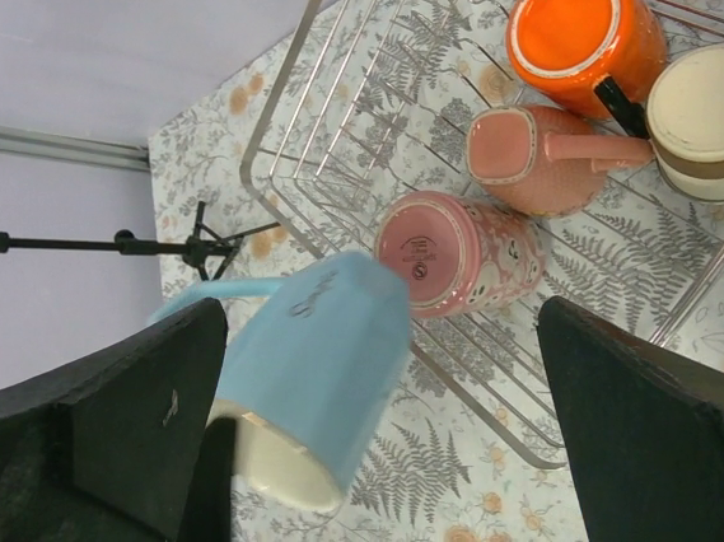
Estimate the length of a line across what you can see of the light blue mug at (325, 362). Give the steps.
Physical size ≈ 9.8 cm
Edge pixels: (227, 416), (408, 317)
Size in pixels = sqrt((408 - 227)^2 + (416 - 317)^2) = 206 px
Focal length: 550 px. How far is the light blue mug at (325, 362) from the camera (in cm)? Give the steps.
Distance = focal length * physical size / size in pixels = 550 * 9.8 / 206 = 26.2 cm
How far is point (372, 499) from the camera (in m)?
0.571
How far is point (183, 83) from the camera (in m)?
0.747
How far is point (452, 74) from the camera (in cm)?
53.2
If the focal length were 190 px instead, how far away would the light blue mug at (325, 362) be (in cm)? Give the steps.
Distance = focal length * physical size / size in pixels = 190 * 9.8 / 206 = 9.0 cm
